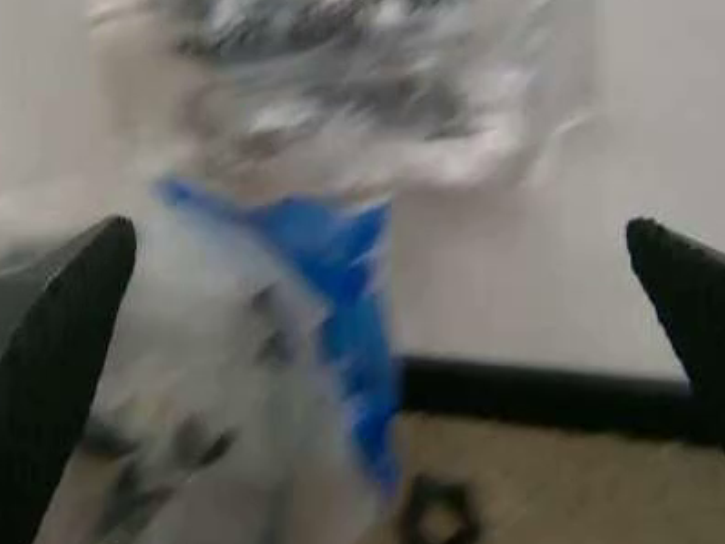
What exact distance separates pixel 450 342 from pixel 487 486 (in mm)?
94

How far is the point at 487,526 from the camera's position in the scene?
494 millimetres

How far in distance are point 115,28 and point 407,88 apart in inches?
8.49

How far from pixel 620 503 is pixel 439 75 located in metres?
0.293

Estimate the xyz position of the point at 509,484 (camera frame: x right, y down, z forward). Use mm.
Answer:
(121, 133, 516)

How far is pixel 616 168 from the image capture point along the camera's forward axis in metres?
0.436

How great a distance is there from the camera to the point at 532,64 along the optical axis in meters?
0.409

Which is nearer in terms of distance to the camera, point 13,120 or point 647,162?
point 647,162

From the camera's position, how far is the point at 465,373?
54.2cm

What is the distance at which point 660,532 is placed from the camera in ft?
1.553

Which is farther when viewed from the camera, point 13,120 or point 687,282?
point 13,120

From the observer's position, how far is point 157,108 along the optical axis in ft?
1.413

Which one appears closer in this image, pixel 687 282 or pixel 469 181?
pixel 687 282

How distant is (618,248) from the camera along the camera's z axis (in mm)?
462

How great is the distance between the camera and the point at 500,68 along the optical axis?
41.3 cm

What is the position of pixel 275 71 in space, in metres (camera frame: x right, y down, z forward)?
(-0.063, -0.108, 0.415)

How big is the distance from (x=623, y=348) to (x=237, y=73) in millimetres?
346

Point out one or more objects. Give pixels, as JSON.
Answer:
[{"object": "bag", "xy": [286, 277]}]
